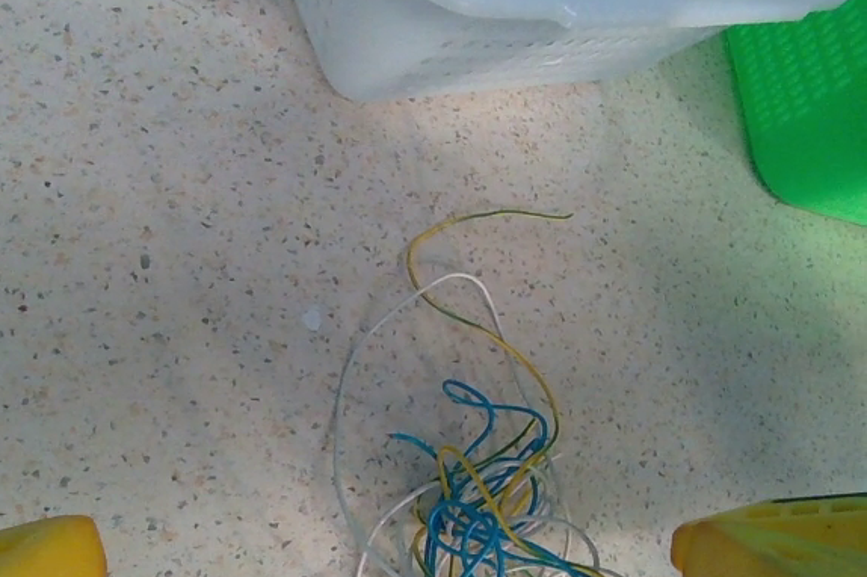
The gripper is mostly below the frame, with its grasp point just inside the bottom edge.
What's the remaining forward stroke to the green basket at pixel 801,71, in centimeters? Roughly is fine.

30 centimeters in the pointing direction.

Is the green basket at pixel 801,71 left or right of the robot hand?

That's right.

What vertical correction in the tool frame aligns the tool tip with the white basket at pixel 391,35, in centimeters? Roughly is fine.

It's 7 centimeters up in the gripper's frame.

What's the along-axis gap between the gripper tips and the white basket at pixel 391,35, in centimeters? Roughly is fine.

16 centimeters from the fingertips.

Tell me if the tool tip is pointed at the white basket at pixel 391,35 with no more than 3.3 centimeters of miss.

No.

